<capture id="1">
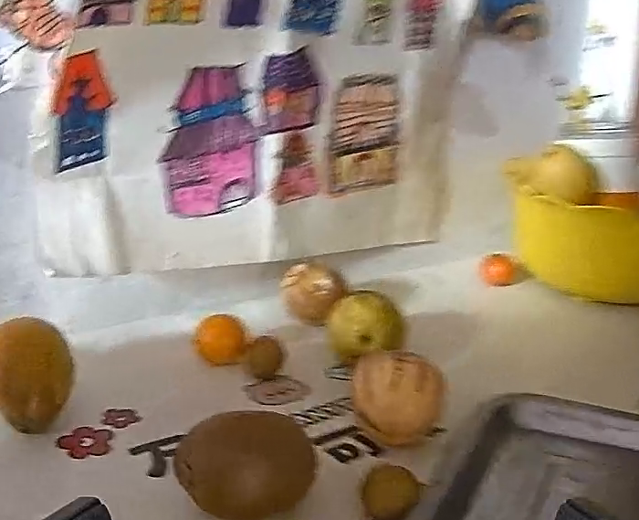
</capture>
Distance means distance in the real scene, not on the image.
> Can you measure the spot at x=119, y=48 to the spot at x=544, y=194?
36.2 centimeters.
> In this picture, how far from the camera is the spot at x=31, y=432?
34.7 centimeters.
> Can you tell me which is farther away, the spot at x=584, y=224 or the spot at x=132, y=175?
The spot at x=584, y=224.
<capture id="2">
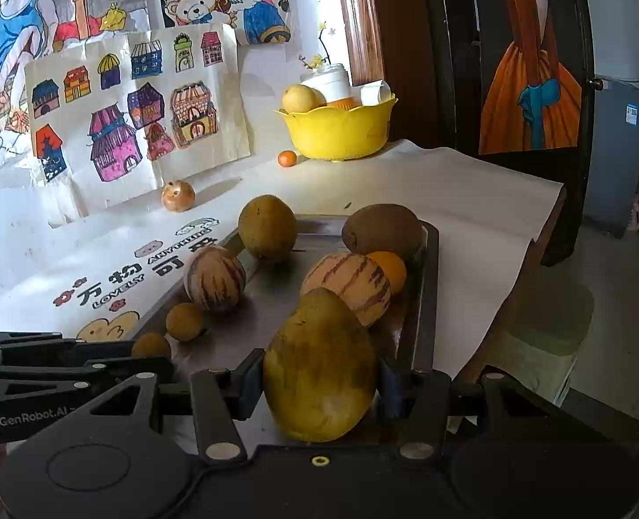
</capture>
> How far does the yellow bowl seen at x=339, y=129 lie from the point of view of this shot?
48.9 centimeters.
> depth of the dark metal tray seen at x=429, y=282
22.1 centimeters.
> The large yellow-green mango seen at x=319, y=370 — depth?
11.1 centimeters.
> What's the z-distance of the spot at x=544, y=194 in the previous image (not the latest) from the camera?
56.6 centimeters.
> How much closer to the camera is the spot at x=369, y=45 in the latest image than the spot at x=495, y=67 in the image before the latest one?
11.4 centimeters.
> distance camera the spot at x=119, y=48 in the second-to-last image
43.6 centimeters.
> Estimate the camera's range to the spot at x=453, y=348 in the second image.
18.7 centimeters.
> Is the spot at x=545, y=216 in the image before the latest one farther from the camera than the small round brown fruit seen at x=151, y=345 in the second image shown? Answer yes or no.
Yes.
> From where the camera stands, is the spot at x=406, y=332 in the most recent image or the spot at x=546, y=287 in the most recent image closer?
The spot at x=406, y=332 in the most recent image.
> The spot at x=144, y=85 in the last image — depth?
40.4 centimeters.
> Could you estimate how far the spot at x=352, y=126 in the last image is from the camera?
48.7 centimeters.
